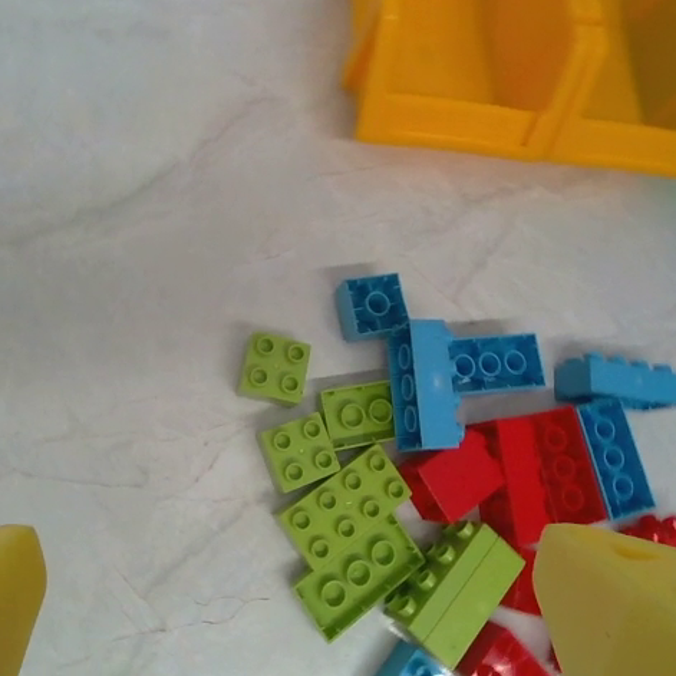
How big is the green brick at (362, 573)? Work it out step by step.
Actual size ≈ 6.3 cm
Opposite edges: (310, 614), (409, 538)
Apparent size = √((409 - 310)² + (614 - 538)²) = 125 px
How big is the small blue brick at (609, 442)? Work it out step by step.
Actual size ≈ 6.5 cm
Opposite edges: (596, 401), (633, 514)
Apparent size = √((633 - 596)² + (514 - 401)²) = 119 px
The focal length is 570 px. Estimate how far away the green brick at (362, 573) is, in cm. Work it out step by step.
Distance = focal length · actual size / apparent size = 570 · 6.3 / 125 = 28.7 cm
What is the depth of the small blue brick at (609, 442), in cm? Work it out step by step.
Distance = focal length · actual size / apparent size = 570 · 6.5 / 119 = 31.1 cm
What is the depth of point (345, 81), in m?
0.354
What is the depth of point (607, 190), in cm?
38.6
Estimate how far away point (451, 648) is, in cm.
25.9
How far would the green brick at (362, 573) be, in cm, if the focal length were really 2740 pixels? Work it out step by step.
Distance = focal length · actual size / apparent size = 2740 · 6.3 / 125 = 138.1 cm
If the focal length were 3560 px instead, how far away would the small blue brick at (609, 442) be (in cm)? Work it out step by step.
Distance = focal length · actual size / apparent size = 3560 · 6.5 / 119 = 194.5 cm
